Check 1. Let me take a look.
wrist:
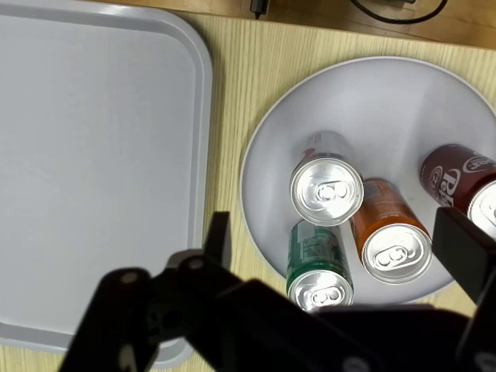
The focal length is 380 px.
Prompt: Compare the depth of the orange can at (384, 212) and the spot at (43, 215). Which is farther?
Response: The spot at (43, 215).

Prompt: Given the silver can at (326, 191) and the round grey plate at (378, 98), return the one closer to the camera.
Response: The silver can.

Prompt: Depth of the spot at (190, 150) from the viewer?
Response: 395mm.

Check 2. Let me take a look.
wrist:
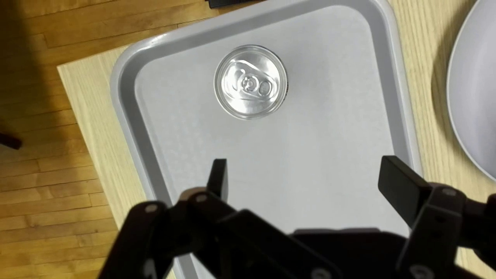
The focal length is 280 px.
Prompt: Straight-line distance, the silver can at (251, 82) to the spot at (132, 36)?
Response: 985mm.

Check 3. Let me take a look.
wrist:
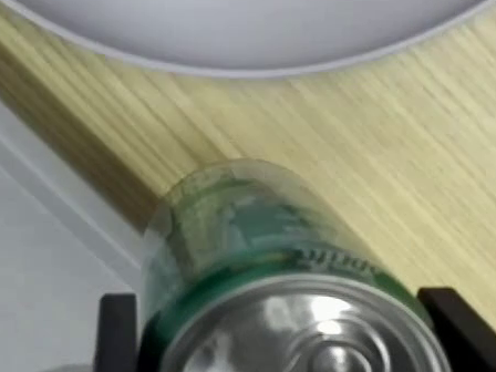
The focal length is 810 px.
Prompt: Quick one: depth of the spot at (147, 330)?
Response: 151mm.

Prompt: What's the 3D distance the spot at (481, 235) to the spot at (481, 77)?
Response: 55mm.

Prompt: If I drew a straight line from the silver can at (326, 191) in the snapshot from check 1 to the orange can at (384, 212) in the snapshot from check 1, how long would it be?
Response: 60mm.

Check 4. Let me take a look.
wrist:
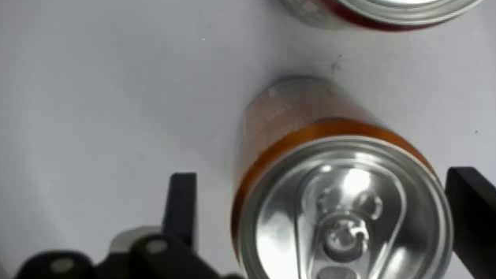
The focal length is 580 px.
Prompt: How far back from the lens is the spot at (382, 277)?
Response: 154mm.

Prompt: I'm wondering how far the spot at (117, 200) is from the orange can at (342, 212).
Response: 134mm.

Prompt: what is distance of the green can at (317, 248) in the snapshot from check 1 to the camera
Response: 337mm.

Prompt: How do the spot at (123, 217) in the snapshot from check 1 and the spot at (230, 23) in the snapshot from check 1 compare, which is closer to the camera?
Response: The spot at (230, 23) in the snapshot from check 1.

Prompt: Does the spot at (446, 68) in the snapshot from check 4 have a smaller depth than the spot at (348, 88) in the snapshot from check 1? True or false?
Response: True.

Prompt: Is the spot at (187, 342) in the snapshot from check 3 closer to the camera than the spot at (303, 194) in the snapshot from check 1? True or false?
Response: True.

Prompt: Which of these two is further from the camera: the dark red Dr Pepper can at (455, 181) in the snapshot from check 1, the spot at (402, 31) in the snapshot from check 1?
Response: The spot at (402, 31) in the snapshot from check 1.

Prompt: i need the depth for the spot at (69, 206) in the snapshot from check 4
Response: 255mm.

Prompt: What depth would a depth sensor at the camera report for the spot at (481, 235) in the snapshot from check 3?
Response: 299mm.

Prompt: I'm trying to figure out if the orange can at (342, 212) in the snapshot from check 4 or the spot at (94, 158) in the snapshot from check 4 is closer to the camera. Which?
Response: The orange can at (342, 212) in the snapshot from check 4.

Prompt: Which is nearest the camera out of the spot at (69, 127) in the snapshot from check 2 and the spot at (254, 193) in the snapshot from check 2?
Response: The spot at (254, 193) in the snapshot from check 2.

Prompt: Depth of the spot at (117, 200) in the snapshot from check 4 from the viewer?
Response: 254mm.

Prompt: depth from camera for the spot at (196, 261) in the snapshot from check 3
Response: 160mm.

